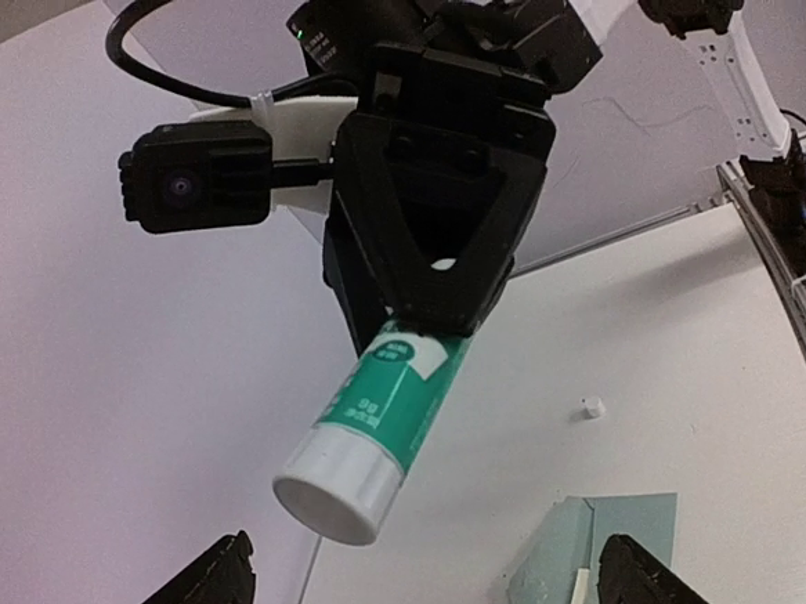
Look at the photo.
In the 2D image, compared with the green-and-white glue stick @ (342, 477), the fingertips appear lower.
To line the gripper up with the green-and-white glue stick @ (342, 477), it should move 13 millimeters left and 35 millimeters up.
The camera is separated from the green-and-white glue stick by 71 millimeters.
